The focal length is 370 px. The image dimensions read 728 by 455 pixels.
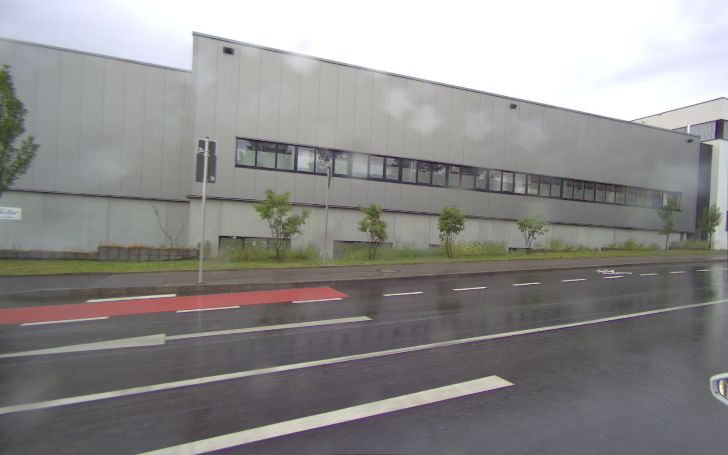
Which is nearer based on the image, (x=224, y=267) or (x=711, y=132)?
(x=224, y=267)

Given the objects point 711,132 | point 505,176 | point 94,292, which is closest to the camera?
point 94,292

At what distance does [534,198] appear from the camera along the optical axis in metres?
24.6

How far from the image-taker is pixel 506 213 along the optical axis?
23.9m

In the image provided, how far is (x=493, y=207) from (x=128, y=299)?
2087 cm

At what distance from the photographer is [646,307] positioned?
7.25 meters

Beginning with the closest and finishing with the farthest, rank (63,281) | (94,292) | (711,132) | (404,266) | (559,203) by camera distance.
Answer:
(94,292) → (63,281) → (404,266) → (559,203) → (711,132)

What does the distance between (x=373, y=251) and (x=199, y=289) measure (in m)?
9.10

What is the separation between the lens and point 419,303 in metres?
21.7

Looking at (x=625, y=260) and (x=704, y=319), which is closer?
(x=625, y=260)

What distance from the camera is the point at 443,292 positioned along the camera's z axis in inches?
652

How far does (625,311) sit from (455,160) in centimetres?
1664

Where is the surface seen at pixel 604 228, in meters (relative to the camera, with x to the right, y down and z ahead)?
(17.33, -0.15, 27.17)

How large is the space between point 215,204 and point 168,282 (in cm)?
1075

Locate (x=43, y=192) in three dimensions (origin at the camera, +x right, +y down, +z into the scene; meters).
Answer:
(-17.24, -1.95, 19.92)

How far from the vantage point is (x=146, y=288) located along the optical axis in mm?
7889

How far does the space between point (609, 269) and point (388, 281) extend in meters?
8.61

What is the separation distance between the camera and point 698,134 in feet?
109

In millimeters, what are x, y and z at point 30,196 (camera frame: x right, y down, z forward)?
(-17763, -1728, 19736)

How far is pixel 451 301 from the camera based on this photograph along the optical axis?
54.6 feet

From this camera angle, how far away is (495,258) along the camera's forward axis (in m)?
14.4

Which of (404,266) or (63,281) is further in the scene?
(404,266)

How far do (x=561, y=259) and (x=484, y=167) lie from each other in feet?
31.0
